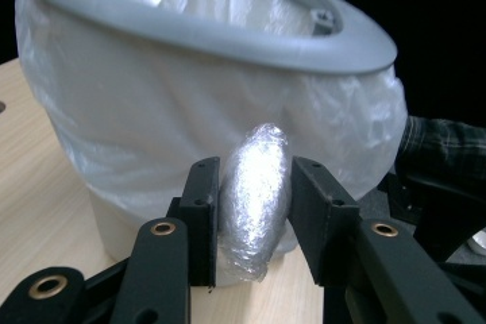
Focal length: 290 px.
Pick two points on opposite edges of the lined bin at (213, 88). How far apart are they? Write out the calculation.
Physical span ≈ 20.2 cm
Opposite edges: (54, 129), (402, 129)
Apparent span = 402 − 54 = 348 px
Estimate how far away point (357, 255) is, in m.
0.07
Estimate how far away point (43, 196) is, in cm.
33.8
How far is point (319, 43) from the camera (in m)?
0.13
